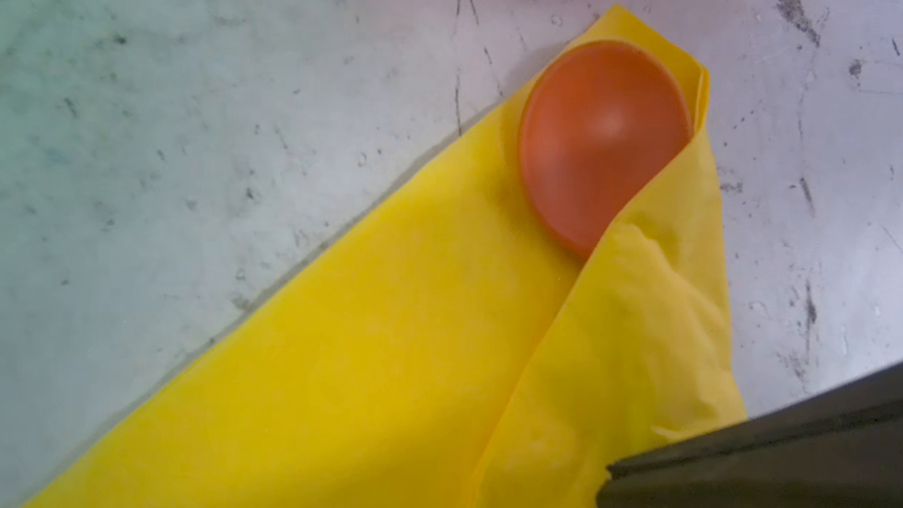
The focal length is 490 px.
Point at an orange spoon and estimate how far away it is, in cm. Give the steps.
Position in the image: (607, 124)
Opposite edges: (531, 203), (656, 60)
Size in pixels = √((656 - 531)² + (203 - 60)²) = 190 px
Actual size ≈ 4.7 cm
Distance = focal length × actual size / size in pixels = 490 × 4.7 / 190 = 12.1 cm
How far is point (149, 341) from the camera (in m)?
0.092
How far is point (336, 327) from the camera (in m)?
0.101
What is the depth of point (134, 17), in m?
0.104
